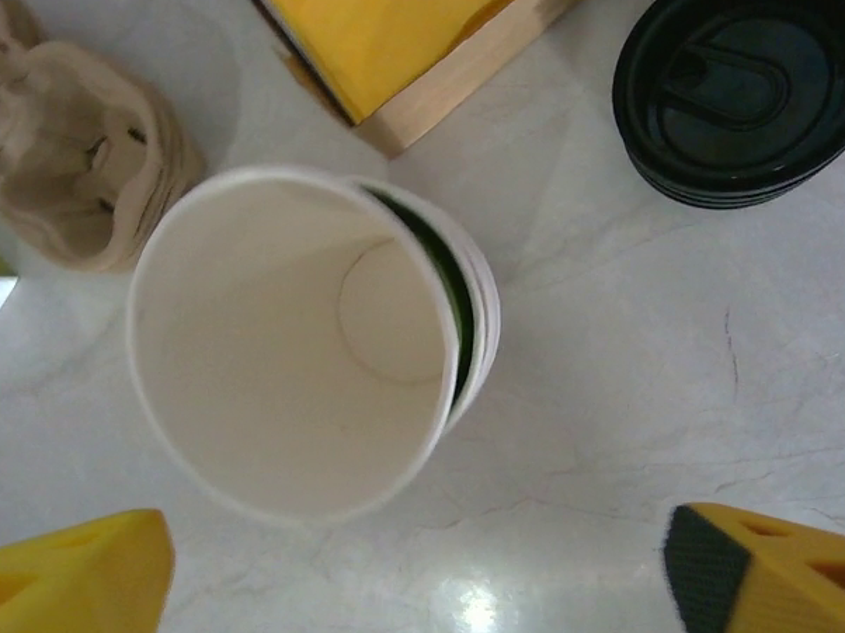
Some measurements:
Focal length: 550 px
Input: If a cloth is pulled across the picture starting from the right edge, which gets covered first: the black lid or the brown cup carrier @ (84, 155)?
1: the brown cup carrier 2: the black lid
Output: 2
Input: Is the black lid's center x pixel coordinate greater than the brown cup carrier's?
1: no 2: yes
Output: 2
